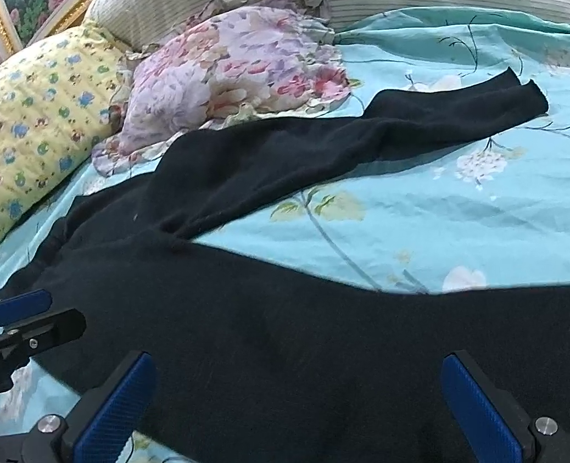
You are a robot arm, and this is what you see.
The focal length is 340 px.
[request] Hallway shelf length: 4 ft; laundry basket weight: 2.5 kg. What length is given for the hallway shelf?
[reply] 4 ft
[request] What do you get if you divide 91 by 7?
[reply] Dividing 91 by 7 gives 13.
[request] I'd like to know which is nearer the camera: pixel (275,368) or pixel (292,418).
[reply] pixel (292,418)
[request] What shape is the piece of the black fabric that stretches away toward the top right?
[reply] It is a long, narrow strip, like a sleeve.
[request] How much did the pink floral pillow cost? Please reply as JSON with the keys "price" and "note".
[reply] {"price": null, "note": "The photo can't show what the pillow cost."}
[request] How far away from the viewer does the yellow patterned pillow near (22,134) sit (cm)?
[reply] 49.0 centimeters
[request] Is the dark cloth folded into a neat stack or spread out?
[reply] Spread out
